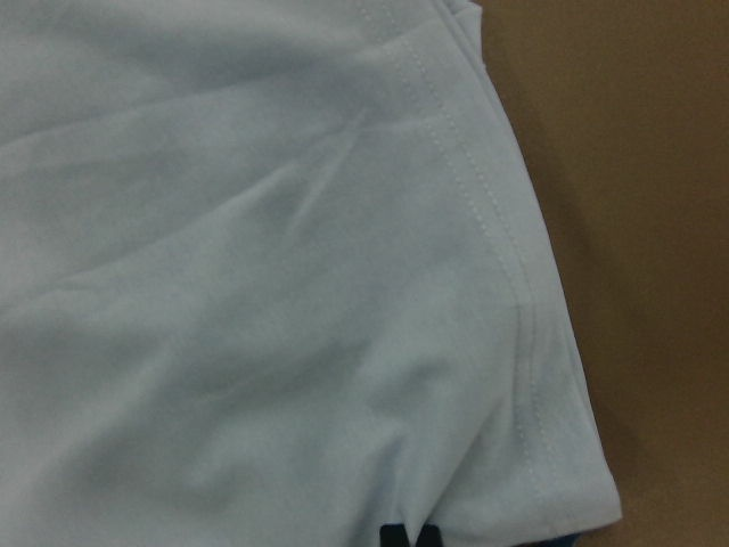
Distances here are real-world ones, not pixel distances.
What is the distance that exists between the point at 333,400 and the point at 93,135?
0.115m

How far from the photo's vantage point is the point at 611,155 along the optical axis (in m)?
0.164

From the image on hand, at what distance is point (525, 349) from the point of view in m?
0.153

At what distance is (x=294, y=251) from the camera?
0.542 feet

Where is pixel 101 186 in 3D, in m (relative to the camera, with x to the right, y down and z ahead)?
(-0.085, -0.028, 0.169)

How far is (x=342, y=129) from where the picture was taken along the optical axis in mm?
168

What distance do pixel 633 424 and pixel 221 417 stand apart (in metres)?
0.125

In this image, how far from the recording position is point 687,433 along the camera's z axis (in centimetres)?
15.8

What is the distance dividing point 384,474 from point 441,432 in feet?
0.067

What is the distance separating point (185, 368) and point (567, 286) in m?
0.119

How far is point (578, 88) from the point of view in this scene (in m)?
0.166

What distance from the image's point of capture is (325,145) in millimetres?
167

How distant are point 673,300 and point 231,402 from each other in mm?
138

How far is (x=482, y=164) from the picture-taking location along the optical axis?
0.534ft

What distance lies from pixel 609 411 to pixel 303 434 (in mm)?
93

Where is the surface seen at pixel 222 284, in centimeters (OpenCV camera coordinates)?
(-4.4, 0.4, 16.3)

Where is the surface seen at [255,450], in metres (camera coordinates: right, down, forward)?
(-0.033, 0.054, 0.158)

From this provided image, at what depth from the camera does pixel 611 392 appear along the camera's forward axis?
0.160m
